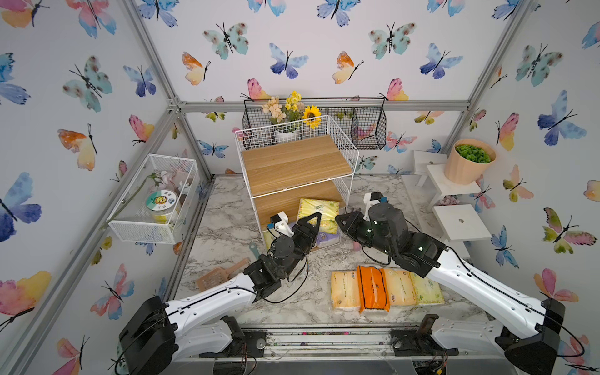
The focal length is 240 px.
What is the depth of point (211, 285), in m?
0.874
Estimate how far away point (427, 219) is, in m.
1.042
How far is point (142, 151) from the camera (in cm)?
76.1
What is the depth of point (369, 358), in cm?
73.2
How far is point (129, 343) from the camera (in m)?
0.428
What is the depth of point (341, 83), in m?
0.911
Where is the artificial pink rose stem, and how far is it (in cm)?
(178, 180), 80.0 cm
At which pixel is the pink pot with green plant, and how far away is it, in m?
(467, 161), 0.791 m
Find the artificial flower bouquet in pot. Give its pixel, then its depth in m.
(287, 115), 0.866 m
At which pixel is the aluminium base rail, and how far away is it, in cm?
(375, 345), 75.9 cm
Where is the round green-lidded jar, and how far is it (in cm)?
(161, 203), 66.1 cm
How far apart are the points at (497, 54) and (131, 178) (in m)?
1.230
